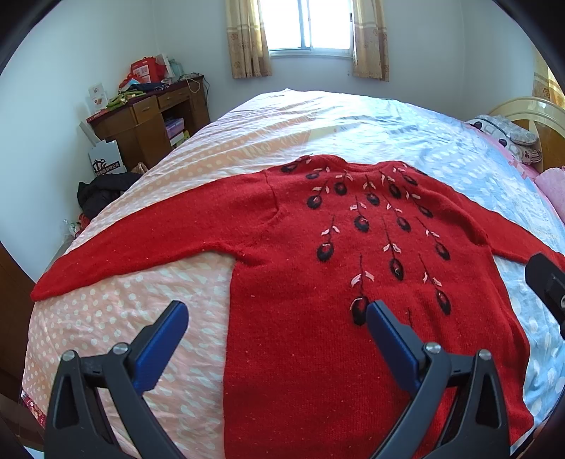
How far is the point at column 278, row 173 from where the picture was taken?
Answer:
0.331 m
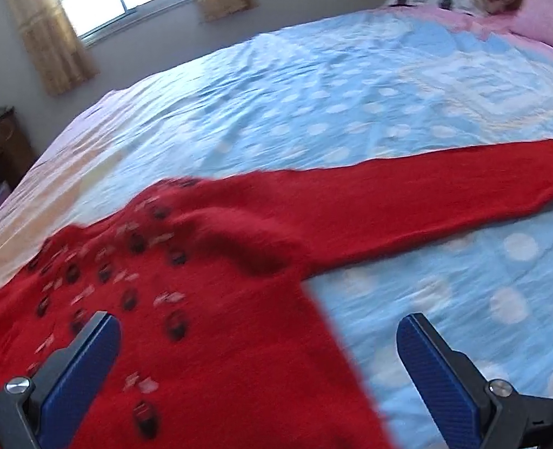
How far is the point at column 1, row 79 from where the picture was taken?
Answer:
1.522 m
